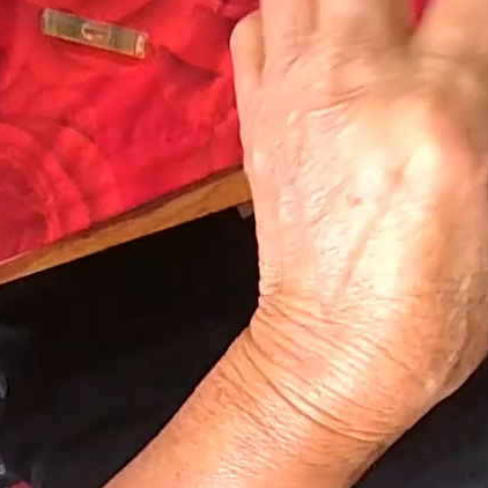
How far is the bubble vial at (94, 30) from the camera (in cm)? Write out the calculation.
Endpoints: (40, 20), (149, 47)
Physical size: about 4.4 cm
Size in the image = sqrt((149 - 40)^2 + (47 - 20)^2) = 112 px
Focal length: about 670 px
Distance = focal length * physical size / size in the image = 670 * 4.4 / 112 = 26.3 cm
